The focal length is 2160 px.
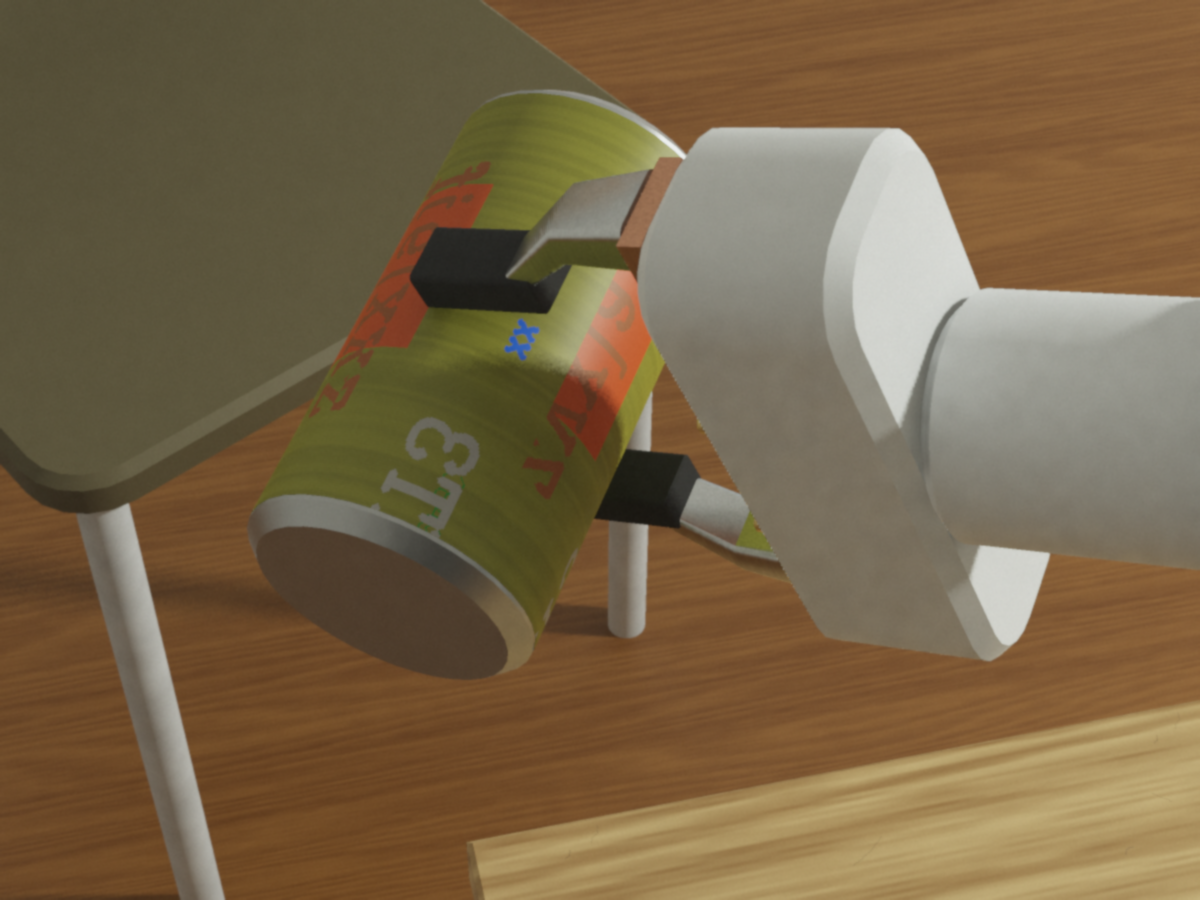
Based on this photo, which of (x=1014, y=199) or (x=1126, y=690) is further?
(x=1014, y=199)

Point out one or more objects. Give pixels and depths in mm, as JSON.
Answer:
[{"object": "can", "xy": [468, 418], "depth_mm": 439}]

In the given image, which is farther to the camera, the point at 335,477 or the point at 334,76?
the point at 334,76

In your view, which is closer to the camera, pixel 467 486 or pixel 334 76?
pixel 467 486

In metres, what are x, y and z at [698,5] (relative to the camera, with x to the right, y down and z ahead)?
(0.099, -0.445, 2.158)

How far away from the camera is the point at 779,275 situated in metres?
0.378

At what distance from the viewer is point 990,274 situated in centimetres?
189.5

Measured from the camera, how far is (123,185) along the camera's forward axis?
1.272m

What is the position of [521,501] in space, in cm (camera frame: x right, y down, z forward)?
(-1.6, 1.0, 43.9)

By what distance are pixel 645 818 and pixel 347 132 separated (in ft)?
2.129

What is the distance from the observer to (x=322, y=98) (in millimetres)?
1328

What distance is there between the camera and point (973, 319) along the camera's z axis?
40.5 centimetres

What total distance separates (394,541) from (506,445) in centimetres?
3.2

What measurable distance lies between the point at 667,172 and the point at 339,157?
0.906 metres

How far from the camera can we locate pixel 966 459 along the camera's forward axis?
0.398 meters

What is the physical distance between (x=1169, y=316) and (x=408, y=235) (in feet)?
0.568

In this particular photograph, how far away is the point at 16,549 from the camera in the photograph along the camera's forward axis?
1681mm

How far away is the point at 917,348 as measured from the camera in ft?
1.314
